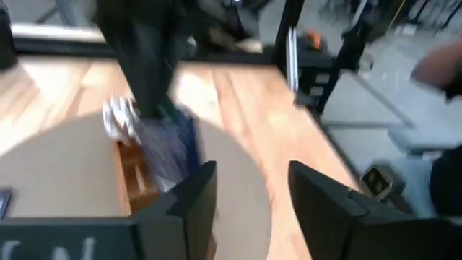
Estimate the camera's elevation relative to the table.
11.1 inches
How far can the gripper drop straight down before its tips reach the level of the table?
7.8 inches
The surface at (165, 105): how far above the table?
7.5 inches
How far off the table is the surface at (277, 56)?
1.3 inches
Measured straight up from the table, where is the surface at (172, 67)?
8.2 inches
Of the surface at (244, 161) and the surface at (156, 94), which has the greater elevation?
the surface at (156, 94)
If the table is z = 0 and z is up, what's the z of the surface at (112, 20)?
9.0 inches
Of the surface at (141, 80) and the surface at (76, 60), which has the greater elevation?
the surface at (141, 80)
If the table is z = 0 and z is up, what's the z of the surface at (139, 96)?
7.6 inches
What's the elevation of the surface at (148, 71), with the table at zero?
8.3 inches
